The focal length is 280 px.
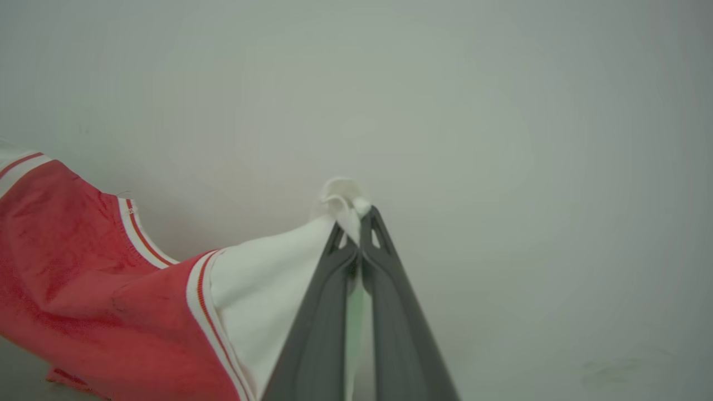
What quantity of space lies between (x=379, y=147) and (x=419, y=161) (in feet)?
0.145

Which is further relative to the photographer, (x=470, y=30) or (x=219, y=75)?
(x=219, y=75)

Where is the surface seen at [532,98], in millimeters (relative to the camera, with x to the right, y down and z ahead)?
(170, -94, 255)

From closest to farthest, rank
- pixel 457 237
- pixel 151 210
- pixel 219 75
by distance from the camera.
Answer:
pixel 219 75, pixel 457 237, pixel 151 210

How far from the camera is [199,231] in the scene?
0.349 meters

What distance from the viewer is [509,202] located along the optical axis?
290mm

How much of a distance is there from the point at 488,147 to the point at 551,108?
67 millimetres

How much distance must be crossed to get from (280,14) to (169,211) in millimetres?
269

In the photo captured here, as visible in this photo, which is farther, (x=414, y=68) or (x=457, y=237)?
(x=457, y=237)

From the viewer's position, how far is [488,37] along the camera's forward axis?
244 millimetres

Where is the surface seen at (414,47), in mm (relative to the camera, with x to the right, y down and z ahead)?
(57, -141, 252)

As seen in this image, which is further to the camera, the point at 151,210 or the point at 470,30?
the point at 151,210

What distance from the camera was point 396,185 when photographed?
29.7cm

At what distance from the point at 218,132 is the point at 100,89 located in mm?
146

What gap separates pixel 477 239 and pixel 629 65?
212 mm

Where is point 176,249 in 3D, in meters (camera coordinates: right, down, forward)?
(-0.240, 0.071, 0.363)

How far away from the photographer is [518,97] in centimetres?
25.6

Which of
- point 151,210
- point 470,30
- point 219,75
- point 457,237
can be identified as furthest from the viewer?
point 151,210

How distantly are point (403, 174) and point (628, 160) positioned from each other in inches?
8.83

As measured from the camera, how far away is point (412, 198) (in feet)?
0.987

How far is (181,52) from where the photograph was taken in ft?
0.893

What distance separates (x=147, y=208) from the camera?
34.5 centimetres

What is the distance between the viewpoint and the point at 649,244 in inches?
11.29
